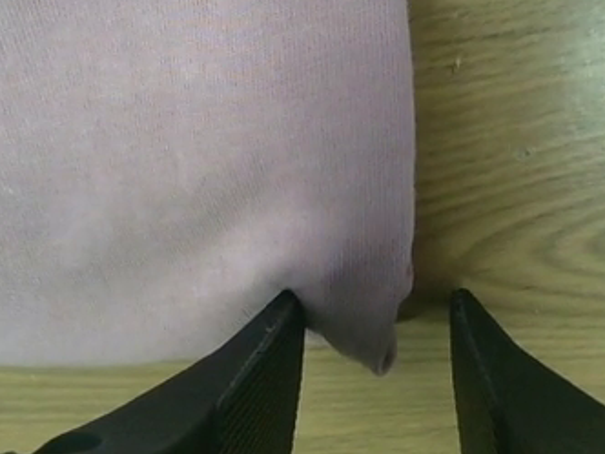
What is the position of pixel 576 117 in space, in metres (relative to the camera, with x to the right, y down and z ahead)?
(0.049, -0.020, 0.122)

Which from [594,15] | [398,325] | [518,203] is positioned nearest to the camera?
[594,15]

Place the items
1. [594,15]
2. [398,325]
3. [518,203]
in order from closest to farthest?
1. [594,15]
2. [518,203]
3. [398,325]

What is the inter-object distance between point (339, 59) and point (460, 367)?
57 mm

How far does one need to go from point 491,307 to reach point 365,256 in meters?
0.031

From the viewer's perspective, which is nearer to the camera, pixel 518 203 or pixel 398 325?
pixel 518 203

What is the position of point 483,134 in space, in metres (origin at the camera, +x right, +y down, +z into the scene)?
(0.033, -0.017, 0.128)

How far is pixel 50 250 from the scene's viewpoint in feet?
0.494

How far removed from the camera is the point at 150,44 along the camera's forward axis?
13.0 centimetres

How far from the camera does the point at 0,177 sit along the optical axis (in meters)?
0.146

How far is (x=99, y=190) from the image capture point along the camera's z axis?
14.3 centimetres

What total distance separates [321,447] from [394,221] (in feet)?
0.237

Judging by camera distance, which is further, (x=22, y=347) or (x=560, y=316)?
(x=22, y=347)

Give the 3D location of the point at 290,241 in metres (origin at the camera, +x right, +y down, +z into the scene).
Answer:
(-0.002, 0.003, 0.139)

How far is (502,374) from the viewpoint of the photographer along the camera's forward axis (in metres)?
0.096

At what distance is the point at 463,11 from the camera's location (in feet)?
0.388

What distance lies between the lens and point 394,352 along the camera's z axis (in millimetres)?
155

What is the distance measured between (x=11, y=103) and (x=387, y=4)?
72mm

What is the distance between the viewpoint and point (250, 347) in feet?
0.377

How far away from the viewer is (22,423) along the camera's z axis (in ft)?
0.638

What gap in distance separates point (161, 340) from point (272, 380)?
0.172 ft

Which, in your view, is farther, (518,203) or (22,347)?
(22,347)

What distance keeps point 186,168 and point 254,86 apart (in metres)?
0.021
